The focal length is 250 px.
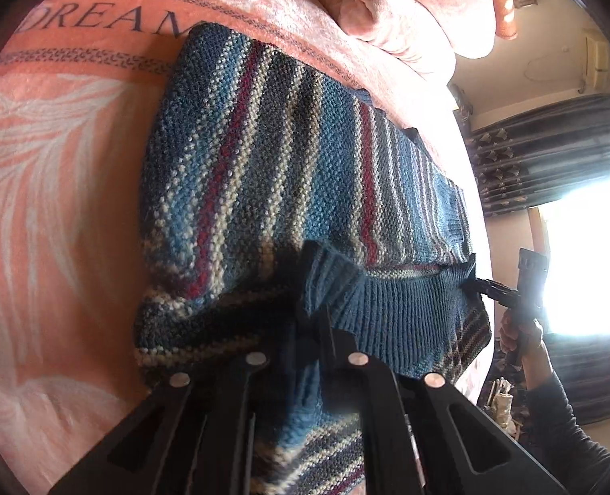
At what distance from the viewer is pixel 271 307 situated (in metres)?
0.127

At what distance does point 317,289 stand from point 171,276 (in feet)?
0.243

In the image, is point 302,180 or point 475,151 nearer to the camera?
point 302,180

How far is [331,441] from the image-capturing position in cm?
13.7

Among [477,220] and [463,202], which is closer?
[463,202]

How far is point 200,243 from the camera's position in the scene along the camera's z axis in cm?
9.4

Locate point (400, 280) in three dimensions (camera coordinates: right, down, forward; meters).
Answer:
(0.090, 0.030, 0.219)

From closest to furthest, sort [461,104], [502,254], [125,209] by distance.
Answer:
[125,209]
[461,104]
[502,254]

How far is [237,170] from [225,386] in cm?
9.7

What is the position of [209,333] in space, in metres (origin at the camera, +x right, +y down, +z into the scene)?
(-0.043, 0.039, 0.101)

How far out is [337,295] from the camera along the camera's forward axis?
5.54 inches

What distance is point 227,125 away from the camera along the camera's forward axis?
0.381 ft

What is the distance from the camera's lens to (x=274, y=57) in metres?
0.139

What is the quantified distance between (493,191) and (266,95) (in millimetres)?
2681

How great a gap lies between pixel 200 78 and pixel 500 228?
2756 millimetres

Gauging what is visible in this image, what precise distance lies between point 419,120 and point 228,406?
0.536m

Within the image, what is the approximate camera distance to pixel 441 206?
30.8 centimetres

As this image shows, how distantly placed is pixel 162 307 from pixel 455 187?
1.594 ft

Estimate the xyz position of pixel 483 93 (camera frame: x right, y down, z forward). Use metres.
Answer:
(1.832, -1.609, 1.668)

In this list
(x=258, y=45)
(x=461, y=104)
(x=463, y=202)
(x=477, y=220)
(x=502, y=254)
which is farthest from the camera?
(x=502, y=254)

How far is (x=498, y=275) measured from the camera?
1.942 metres

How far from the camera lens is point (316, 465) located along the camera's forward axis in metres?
0.124

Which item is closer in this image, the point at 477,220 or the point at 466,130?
the point at 477,220
